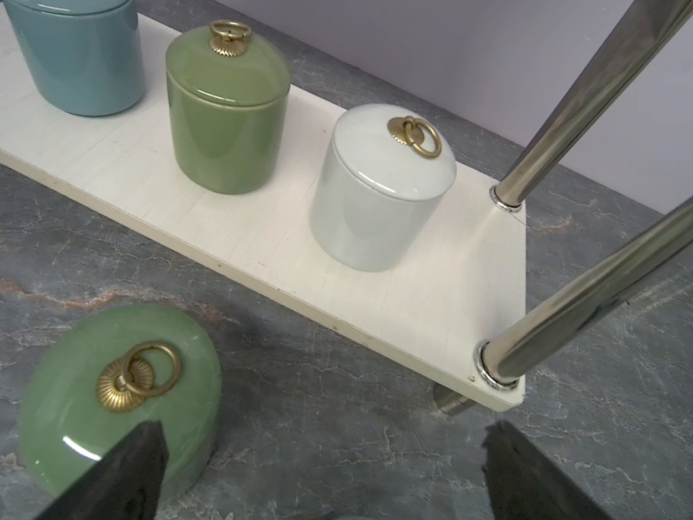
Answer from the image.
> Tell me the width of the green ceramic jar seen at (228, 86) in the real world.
About 71 millimetres.
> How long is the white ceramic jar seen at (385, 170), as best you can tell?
About 98 millimetres.
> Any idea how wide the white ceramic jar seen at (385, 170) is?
About 68 millimetres.
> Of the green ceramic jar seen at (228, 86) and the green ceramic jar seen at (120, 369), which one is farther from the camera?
The green ceramic jar seen at (228, 86).
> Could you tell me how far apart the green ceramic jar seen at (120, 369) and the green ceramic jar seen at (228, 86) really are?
About 146 millimetres.
